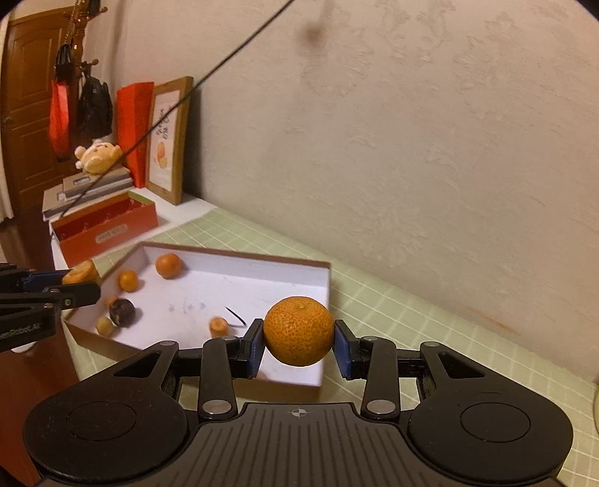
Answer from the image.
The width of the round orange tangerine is 0.032 m.
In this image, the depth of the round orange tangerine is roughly 0.120 m.
